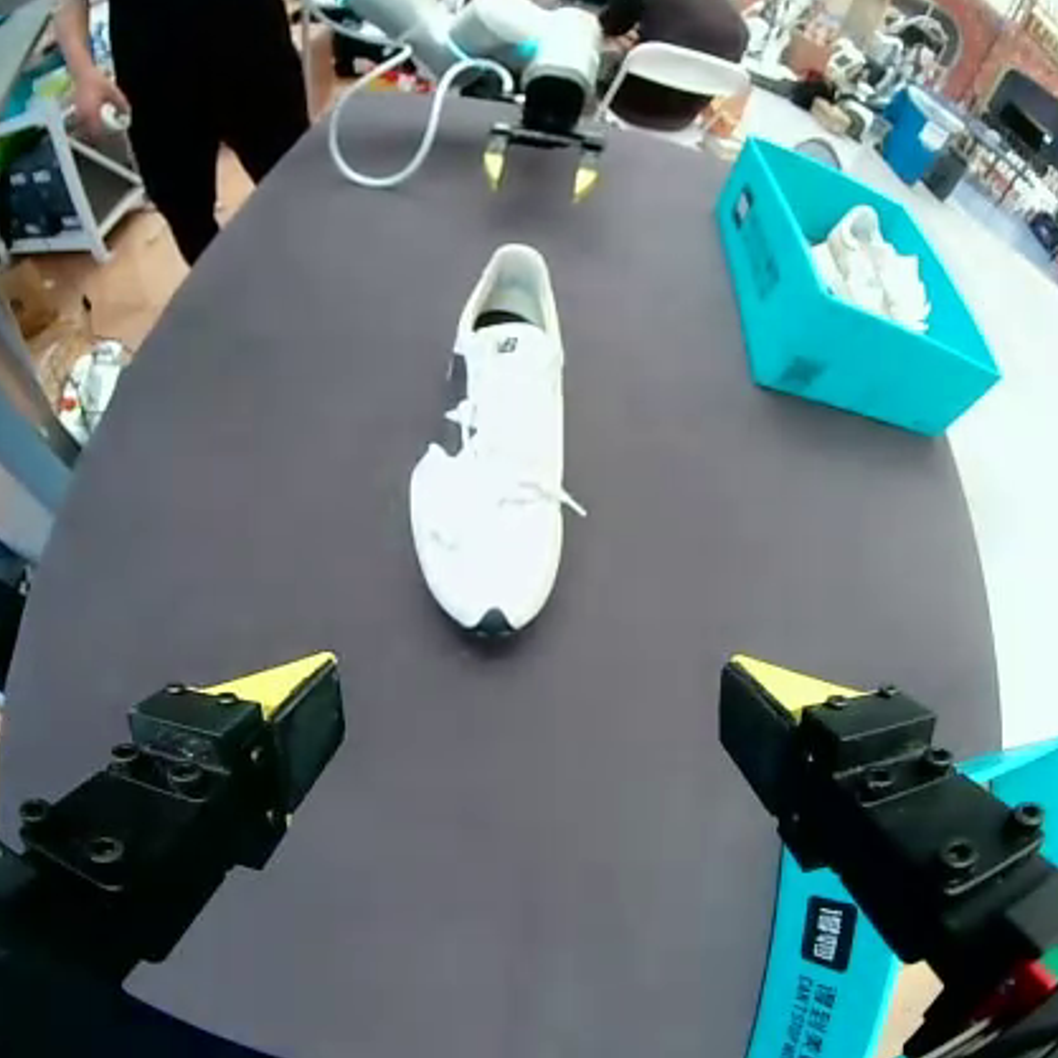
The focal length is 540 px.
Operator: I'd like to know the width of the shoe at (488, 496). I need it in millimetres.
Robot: 97
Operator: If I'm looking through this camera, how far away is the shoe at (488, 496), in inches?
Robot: 13.3
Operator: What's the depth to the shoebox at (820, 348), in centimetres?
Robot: 47.1
